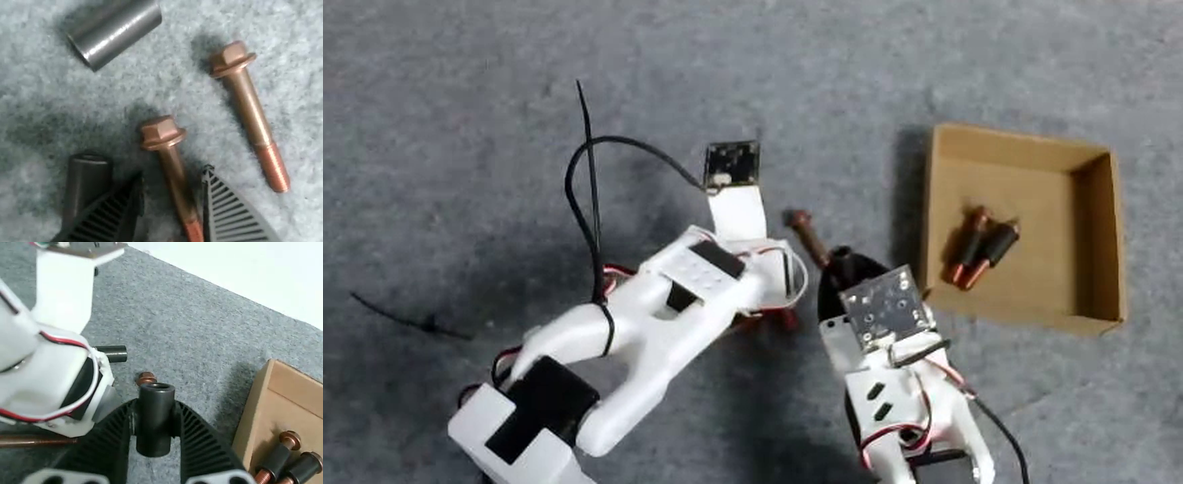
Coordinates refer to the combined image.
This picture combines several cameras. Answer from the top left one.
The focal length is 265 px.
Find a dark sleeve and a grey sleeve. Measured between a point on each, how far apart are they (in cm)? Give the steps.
Dark sleeve: pixel (88, 177), depth ≈ 10.4 cm
Grey sleeve: pixel (115, 32), depth ≈ 9.8 cm
Difference across the image ≈ 5.5 cm
Depth difference = 10.4 - 9.8 = 0.6 cm
Distance = sqrt(difference across the image^2 + depth difference^2) = sqrt(5.5^2 + 0.6^2) = 5.5 cm
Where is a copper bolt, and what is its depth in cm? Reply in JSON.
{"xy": [161, 132], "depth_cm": 10.5}
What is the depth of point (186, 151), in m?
0.123
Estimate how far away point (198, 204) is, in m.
0.126
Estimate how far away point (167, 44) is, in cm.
11.6
